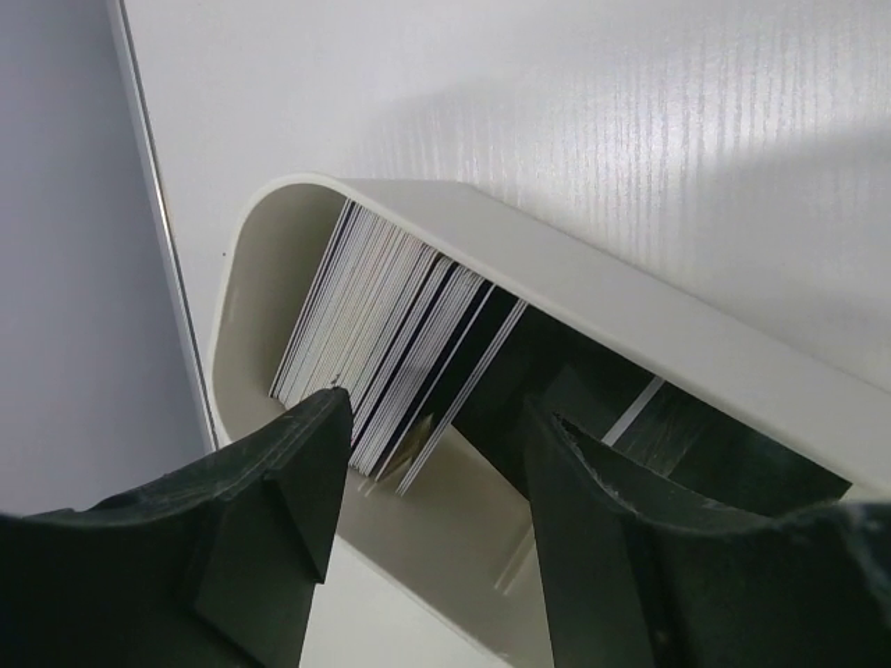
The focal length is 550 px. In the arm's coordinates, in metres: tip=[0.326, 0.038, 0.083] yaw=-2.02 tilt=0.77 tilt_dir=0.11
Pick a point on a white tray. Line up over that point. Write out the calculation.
White tray: pixel (627, 313)
Spot straight below the gripper: (483, 365)
Offset right in the image ≈ 0.046 m
Offset up in the image ≈ 0.024 m
Image right, in the arm's axes = (cos(yaw), sin(yaw)) = (cos(-2.02), sin(-2.02)) = (-0.434, -0.901)
Image up, in the arm's axes = (-sin(yaw), cos(yaw)) = (0.901, -0.434)
Move = offset right × image right + offset up × image up = 0.046 × (-0.434, -0.901) + 0.024 × (0.901, -0.434) = (0.002, -0.052) m
Target = tip + move = (0.326, 0.038) + (0.002, -0.052) = (0.328, -0.014) m
Length of the move = √(0.002² + (-0.052)²) = 0.052 m
Already lined up (within 0.02 m)? 0.052 ≥ 0.02, so no
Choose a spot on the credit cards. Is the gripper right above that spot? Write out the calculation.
Credit cards: pixel (390, 348)
Spot straight below the gripper: (483, 365)
Offset right in the image ≈ -0.028 m
Offset up in the image ≈ 0.004 m
Image right, in the arm's axes = (cos(yaw), sin(yaw)) = (cos(-2.02), sin(-2.02)) = (-0.434, -0.901)
Image up, in the arm's axes = (-sin(yaw), cos(yaw)) = (0.901, -0.434)
Move = offset right × image right + offset up × image up = -0.028 × (-0.434, -0.901) + 0.004 × (0.901, -0.434) = (0.016, 0.023) m
Target = tip + move = (0.326, 0.038) + (0.016, 0.023) = (0.342, 0.061) m
Length of the move = √(0.016² + 0.023²) = 0.028 m
Lined up (within 0.02 m)? 0.028 ≥ 0.02, so no
